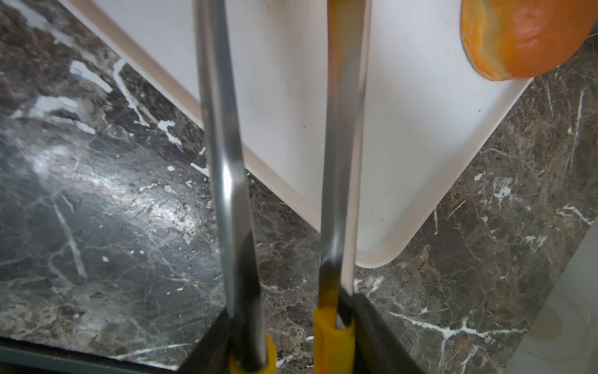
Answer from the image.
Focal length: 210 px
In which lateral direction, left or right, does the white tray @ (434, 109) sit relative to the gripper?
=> Right
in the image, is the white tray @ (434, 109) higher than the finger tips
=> Yes
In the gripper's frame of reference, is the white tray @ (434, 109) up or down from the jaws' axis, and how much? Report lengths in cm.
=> Up 6.3 cm
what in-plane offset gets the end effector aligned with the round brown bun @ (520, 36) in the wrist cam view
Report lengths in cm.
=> Right 15.3 cm / up 11.0 cm
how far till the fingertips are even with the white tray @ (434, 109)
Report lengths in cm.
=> 11.8 cm
